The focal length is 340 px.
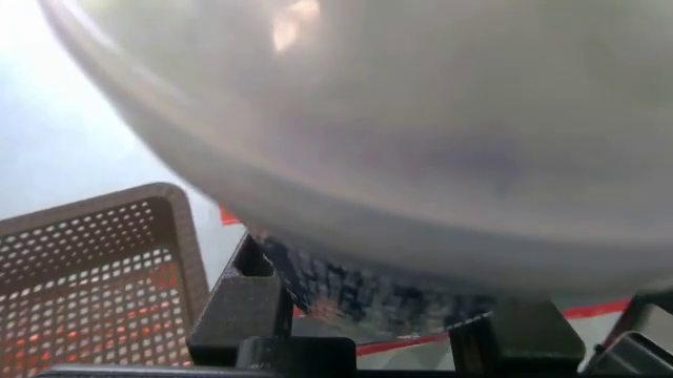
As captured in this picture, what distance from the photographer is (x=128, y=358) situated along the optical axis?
34.2 cm
